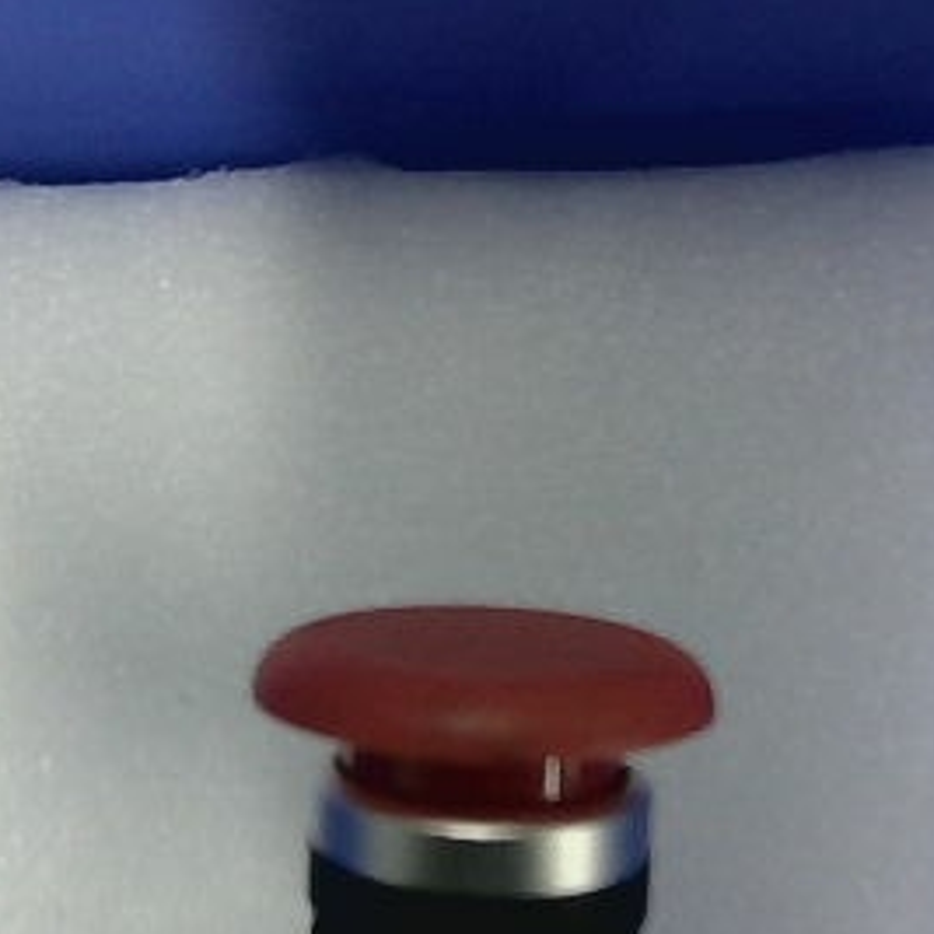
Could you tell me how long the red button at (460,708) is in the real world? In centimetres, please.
approximately 4.0 cm

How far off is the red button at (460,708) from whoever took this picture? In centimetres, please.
approximately 13.6 cm

